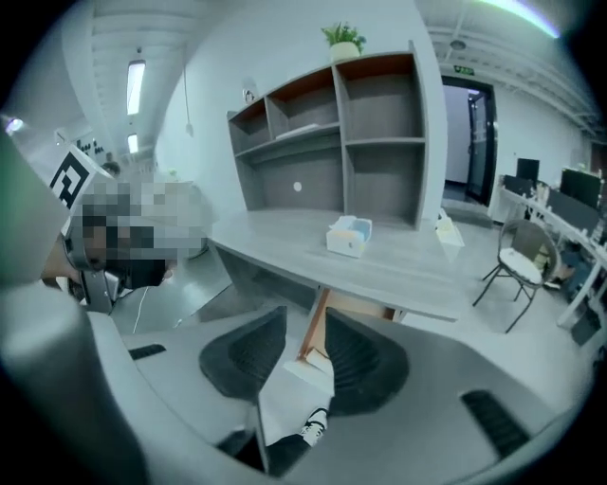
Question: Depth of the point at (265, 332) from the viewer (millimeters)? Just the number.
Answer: 78

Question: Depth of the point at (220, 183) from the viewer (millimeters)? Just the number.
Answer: 1062

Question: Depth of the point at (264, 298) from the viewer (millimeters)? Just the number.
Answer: 989

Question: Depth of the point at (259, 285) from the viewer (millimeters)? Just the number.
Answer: 904

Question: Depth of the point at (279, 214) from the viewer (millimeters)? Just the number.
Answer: 676

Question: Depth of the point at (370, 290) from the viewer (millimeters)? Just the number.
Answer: 226

